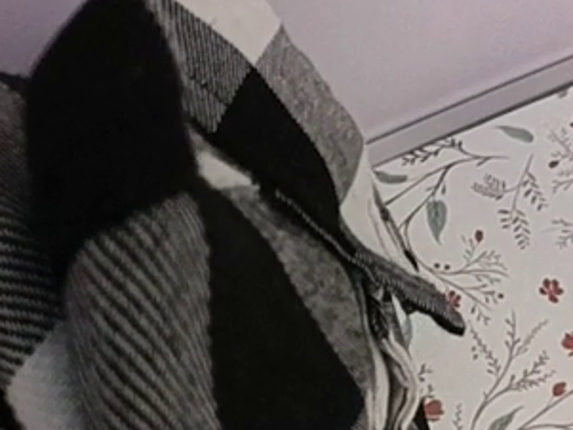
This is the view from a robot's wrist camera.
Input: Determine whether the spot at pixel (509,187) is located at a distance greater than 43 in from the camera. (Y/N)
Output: N.
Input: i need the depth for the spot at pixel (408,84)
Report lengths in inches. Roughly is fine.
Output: 18 in.
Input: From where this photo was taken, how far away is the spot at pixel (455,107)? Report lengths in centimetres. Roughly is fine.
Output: 49 cm.
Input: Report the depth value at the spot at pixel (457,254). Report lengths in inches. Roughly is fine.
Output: 17 in.
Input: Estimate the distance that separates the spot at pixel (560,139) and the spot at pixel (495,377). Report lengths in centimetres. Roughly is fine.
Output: 20 cm.
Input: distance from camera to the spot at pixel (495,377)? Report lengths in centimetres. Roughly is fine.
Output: 39 cm.
